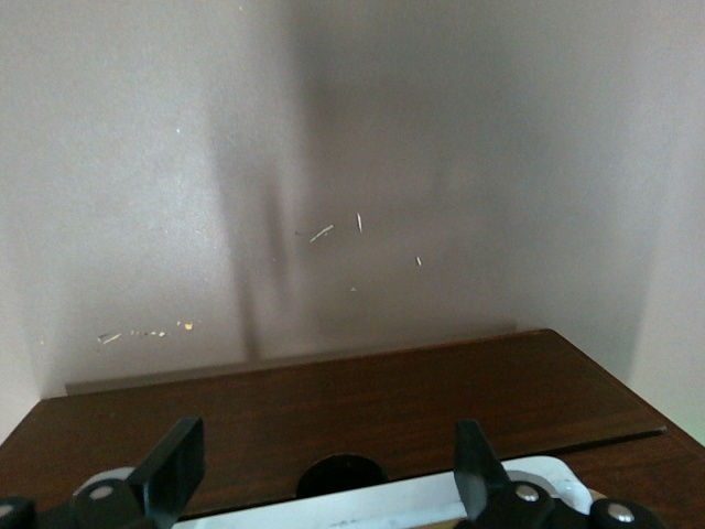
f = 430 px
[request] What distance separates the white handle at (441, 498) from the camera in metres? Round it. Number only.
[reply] 0.15
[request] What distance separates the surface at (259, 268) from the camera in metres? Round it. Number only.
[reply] 0.26
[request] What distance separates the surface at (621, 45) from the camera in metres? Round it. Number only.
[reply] 0.25
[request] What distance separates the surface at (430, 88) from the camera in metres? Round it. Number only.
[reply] 0.24
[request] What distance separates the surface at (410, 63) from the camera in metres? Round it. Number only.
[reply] 0.23
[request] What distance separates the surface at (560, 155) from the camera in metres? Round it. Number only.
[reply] 0.27
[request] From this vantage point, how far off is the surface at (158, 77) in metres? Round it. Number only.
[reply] 0.22
